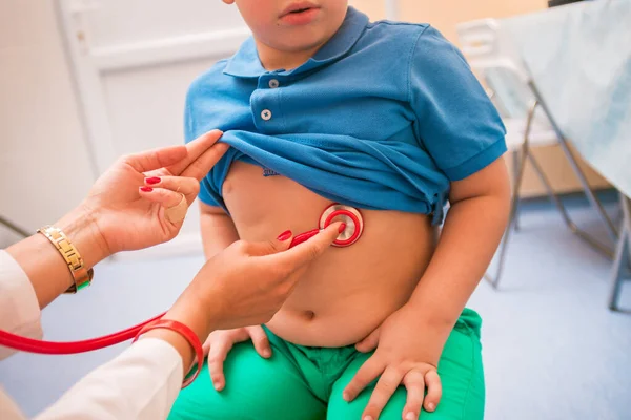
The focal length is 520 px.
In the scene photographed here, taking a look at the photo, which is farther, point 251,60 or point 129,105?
point 129,105

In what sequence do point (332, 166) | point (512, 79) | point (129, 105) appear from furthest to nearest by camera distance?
point (129, 105), point (512, 79), point (332, 166)

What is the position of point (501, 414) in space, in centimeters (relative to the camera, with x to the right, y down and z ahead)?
(39, 43, 110)

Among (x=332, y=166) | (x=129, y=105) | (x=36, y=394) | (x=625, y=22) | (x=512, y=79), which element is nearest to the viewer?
(x=332, y=166)

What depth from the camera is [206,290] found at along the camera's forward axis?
1.95 ft

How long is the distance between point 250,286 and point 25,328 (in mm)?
288

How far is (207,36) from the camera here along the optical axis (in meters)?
2.09

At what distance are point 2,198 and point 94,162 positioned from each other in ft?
1.52

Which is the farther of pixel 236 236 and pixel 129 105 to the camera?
pixel 129 105

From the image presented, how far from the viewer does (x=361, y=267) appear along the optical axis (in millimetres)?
699

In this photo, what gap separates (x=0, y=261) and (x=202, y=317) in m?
0.28

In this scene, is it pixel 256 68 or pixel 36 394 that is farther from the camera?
pixel 36 394

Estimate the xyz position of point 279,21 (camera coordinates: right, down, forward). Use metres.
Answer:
(-0.05, -0.24, 0.67)

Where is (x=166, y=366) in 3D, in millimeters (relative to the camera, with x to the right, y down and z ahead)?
(-147, 155, 513)

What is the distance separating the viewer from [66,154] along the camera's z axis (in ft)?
7.50

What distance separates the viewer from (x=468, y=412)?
24.7 inches

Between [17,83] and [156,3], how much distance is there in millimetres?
702

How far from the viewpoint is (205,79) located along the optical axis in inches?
31.8

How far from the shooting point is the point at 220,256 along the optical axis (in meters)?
0.63

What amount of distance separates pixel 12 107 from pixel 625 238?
236 cm

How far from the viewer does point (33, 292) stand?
65 cm

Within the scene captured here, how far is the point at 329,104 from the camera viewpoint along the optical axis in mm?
682

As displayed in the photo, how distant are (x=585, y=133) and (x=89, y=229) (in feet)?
3.41
